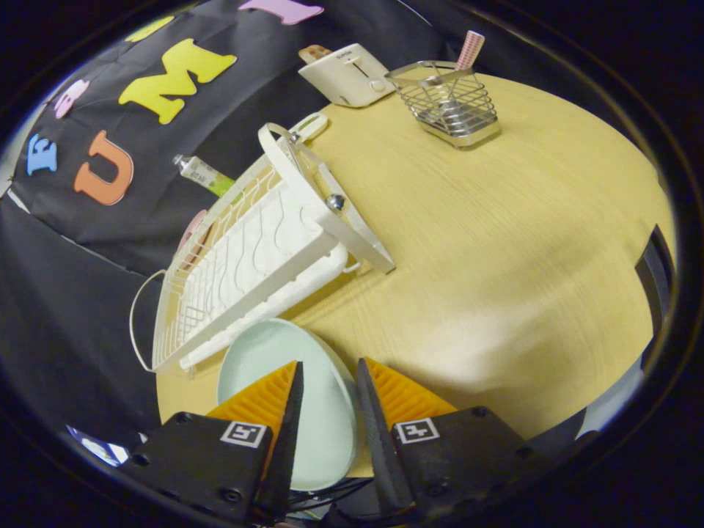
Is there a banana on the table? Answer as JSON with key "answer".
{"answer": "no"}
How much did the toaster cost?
Can't tell from the photo.
Give me the depth of the counter at 499,242. (in cm)
roughly 14.5 cm
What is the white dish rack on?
The white dish rack is on the wooden table.
please estimate depth for the spot at pixel 452,391
(in cm)
roughly 10.9 cm
